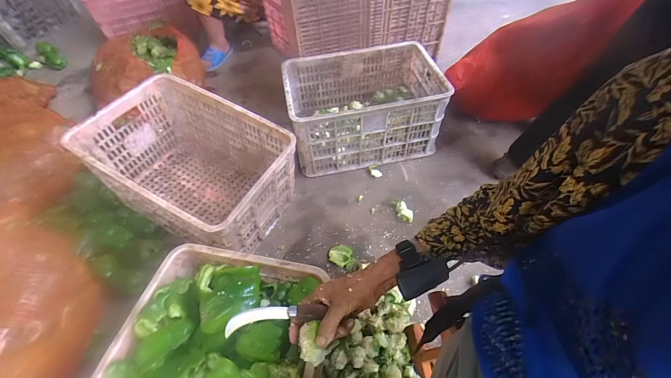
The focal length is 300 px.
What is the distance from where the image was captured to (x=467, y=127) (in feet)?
4.399

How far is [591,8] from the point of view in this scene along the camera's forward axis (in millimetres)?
893

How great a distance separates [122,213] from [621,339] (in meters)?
1.280

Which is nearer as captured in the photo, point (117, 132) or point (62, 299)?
point (62, 299)

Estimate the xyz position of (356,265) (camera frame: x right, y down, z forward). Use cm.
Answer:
(6.7, 24.2, 93.2)

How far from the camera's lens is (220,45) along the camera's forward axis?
1.983 meters

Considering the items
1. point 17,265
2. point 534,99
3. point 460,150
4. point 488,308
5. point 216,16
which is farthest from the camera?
point 216,16

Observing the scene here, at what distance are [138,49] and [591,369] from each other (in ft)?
8.317

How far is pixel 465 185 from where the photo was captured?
112.9cm

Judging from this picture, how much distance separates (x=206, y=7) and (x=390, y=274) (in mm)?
1939

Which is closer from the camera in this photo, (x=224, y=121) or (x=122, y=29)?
(x=224, y=121)

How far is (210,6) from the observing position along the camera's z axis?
1728mm

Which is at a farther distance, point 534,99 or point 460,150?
point 460,150

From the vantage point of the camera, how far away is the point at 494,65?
107.7 cm

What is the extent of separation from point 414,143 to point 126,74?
4.492 feet

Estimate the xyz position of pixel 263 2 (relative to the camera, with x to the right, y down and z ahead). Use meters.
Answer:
(-0.437, -1.127, 1.796)

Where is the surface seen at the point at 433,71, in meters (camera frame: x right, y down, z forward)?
(0.377, -0.451, 1.138)

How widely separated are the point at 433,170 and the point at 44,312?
1.216 metres

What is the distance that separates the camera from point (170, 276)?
2.160ft

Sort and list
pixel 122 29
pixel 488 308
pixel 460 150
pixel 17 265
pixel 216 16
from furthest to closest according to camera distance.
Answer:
pixel 122 29 > pixel 216 16 > pixel 460 150 > pixel 17 265 > pixel 488 308

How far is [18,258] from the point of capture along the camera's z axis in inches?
25.53

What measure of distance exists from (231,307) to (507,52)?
1.174m

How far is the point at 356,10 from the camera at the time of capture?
1381mm
